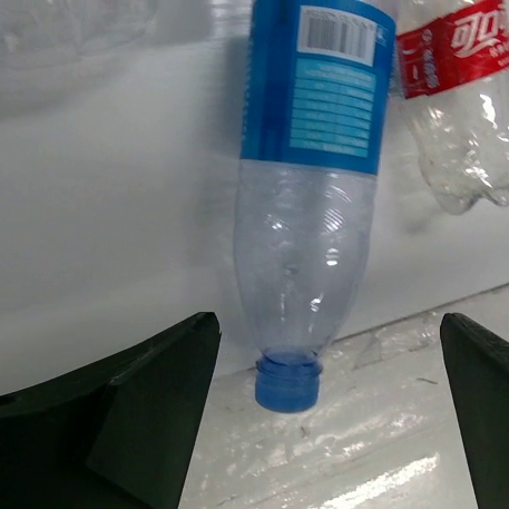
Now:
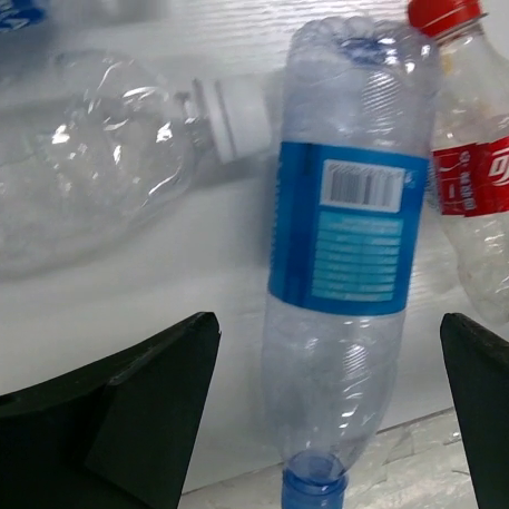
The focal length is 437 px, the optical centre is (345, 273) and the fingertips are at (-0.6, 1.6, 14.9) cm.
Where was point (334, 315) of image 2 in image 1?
[312, 167]
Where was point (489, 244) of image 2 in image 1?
[450, 124]
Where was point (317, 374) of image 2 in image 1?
[294, 245]
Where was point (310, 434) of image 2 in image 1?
[284, 322]
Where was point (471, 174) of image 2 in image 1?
[434, 50]
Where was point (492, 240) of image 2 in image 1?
[453, 119]
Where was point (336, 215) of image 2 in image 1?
[313, 62]
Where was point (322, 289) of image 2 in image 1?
[300, 138]
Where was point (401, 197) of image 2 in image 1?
[374, 52]
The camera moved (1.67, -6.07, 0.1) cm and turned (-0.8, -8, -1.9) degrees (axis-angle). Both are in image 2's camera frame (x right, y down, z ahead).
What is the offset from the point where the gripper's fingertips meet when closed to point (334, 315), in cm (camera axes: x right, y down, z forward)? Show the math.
Same point in image 1: (312, 167)
Lens distortion: small
Without the rotation = (312, 167) rotated by (0.8, 8, 1.9) degrees = (377, 161)
Parallax in y = 161 - 315 = -154 px
Pixels from centre = 161 - 273 = -112 px
Depth = (focal length · move down - pixels from centre · move ahead) / parallax = (437 · (-6.07) - (-112) · 0.1) / (-154) = (-2652.59 - (-11.2)) / (-154) = -2641.39 / (-154) = 17.2 cm
Right of the camera = (x - centre x) · depth / focal length = (334 - 345) · 17.2 / 437 = -0.4 cm
Down from the camera = (y - centre y) · depth / focal length = (315 - 273) · 17.2 / 437 = 1.7 cm
Offset = (right, down, depth) - fingertips = (-0.4, 1.7, 17.2) - (-0.6, 1.6, 14.9) = (0.2, 0.1, 2.3) cm
Between the fingers? maybe
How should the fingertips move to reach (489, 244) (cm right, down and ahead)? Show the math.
Same point in image 1: (450, 124)
Lens distortion: small
Without the rotation = (450, 124) rotated by (0.8, 8, 1.9) degrees = (523, 115)
Parallax in y = 115 - 244 = -129 px
Pixels from centre = 115 - 273 = -158 px
Depth = (focal length · move down - pixels from centre · move ahead) / parallax = (437 · (-6.07) - (-158) · 0.1) / (-129) = (-2652.59 - (-15.8)) / (-129) = -2636.79 / (-129) = 20.4 cm
Right of the camera = (x - centre x) · depth / focal length = (489 - 345) · 20.4 / 437 = 6.7 cm
Down from the camera = (y - centre y) · depth / focal length = (244 - 273) · 20.4 / 437 = -1.4 cm
Offset = (right, down, depth) - fingertips = (6.7, -1.4, 20.4) - (-0.6, 1.6, 14.9) = (7.3, -3.0, 5.5) cm
Between the fingers? no
